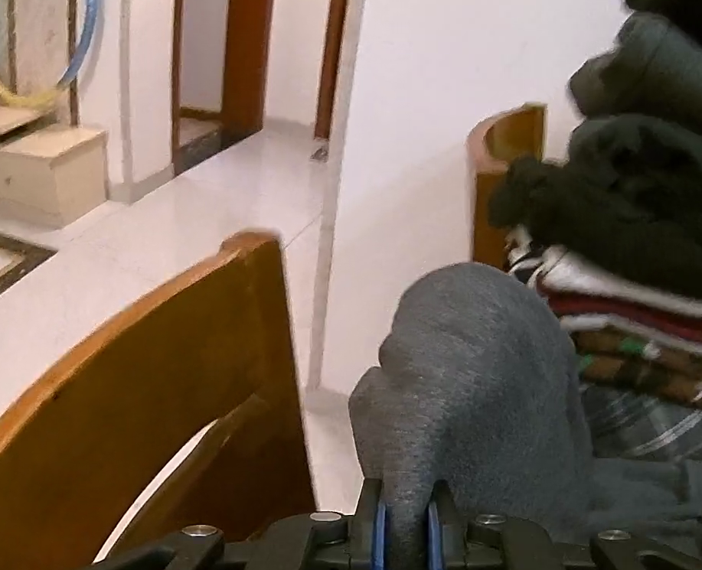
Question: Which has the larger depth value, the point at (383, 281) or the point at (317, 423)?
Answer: The point at (317, 423)

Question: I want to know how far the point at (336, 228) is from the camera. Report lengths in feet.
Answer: 3.9 feet

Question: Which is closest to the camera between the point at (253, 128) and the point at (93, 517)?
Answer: The point at (93, 517)

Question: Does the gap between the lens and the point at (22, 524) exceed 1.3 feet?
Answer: Nope

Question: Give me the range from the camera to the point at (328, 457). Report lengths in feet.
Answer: 4.4 feet

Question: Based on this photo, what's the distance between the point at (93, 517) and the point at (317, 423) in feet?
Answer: 3.9 feet

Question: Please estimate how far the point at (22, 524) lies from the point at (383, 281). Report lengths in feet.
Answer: 3.4 feet

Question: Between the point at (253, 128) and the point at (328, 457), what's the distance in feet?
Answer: 8.3 feet

